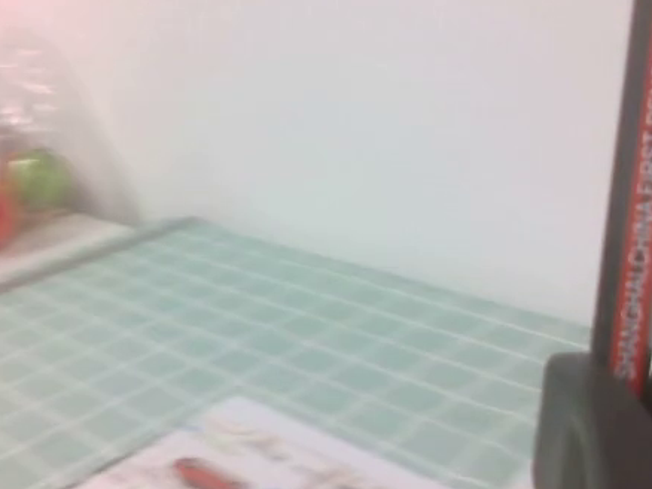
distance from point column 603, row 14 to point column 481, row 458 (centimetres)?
30.4 centimeters.
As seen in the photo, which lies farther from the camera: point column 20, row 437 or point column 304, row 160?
Point column 304, row 160.
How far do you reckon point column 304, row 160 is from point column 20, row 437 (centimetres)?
37.5 centimeters.
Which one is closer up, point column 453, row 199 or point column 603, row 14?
Point column 603, row 14.
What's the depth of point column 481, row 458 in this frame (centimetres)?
52.1 centimeters.
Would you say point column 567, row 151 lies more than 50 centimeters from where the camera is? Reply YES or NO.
YES.
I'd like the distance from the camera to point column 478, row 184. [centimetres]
71.9 centimeters.
